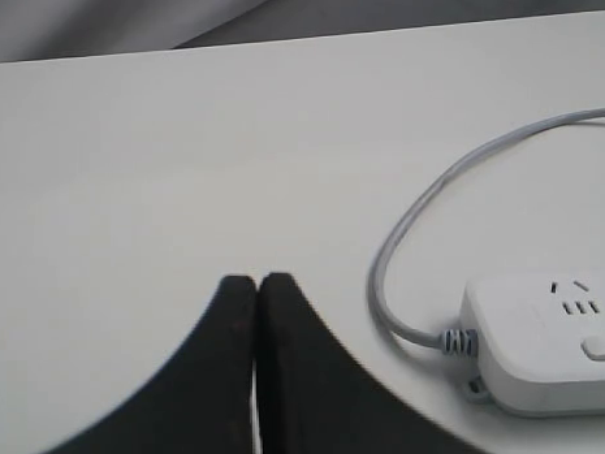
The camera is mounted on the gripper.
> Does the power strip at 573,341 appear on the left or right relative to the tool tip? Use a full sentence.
Compared with the jaws, the power strip at 573,341 is off to the right.
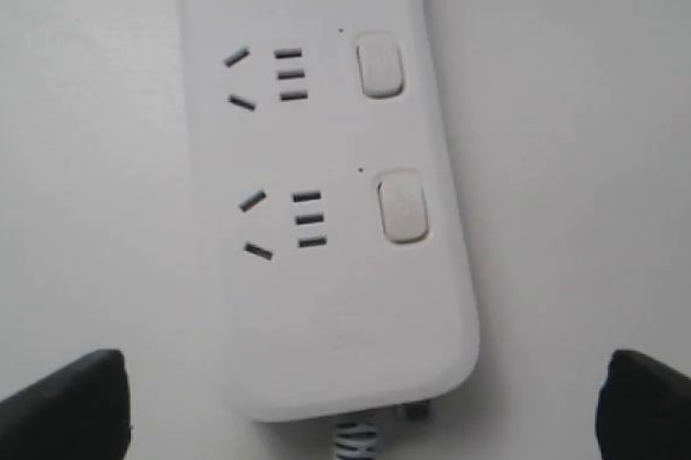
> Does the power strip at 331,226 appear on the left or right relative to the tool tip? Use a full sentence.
Compared with the jaws, the power strip at 331,226 is off to the left.
